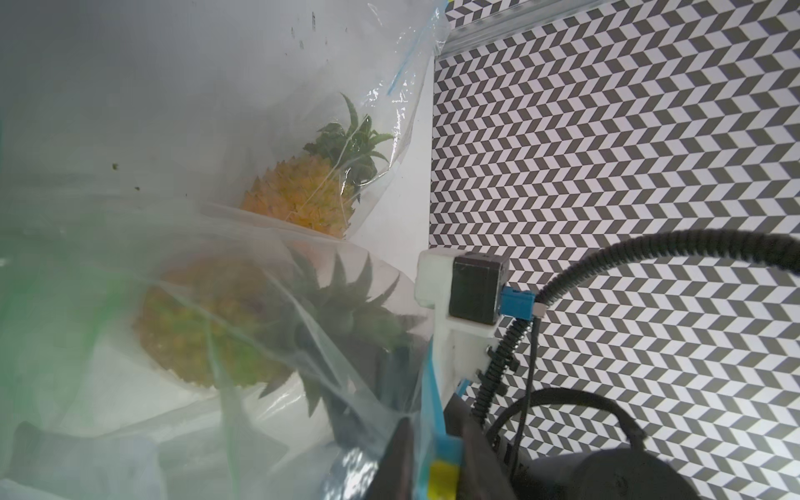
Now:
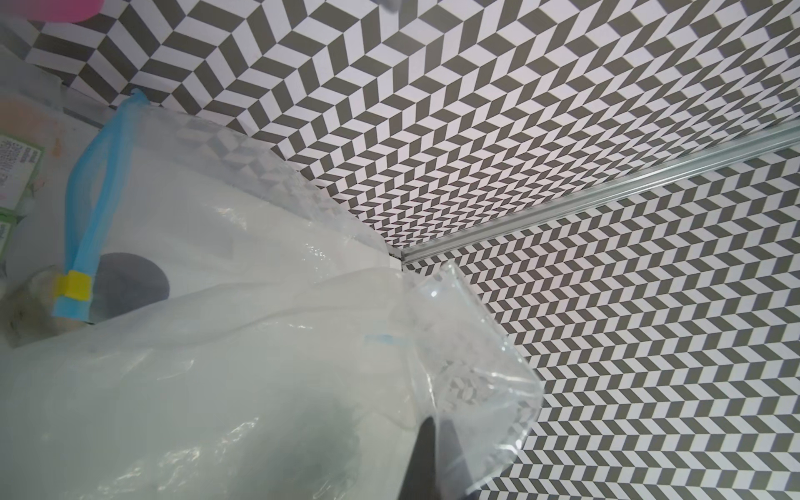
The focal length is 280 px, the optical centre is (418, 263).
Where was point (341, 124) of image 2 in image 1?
out of view
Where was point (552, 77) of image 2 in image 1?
out of view
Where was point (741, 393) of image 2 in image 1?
[776, 213]
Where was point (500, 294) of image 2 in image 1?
[540, 100]
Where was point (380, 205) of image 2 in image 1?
out of view
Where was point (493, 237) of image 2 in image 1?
[551, 25]
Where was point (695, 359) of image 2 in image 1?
[741, 176]
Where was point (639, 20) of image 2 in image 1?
out of view
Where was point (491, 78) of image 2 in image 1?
out of view
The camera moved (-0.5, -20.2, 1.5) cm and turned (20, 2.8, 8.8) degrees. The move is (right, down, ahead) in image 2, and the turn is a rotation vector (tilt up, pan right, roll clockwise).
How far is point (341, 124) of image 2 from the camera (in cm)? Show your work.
Match in image 1: out of view, so can't triangulate
Estimated depth ~ 34.8 cm
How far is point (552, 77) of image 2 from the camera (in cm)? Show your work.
Match in image 1: out of view, so can't triangulate
Estimated depth ~ 32.3 cm
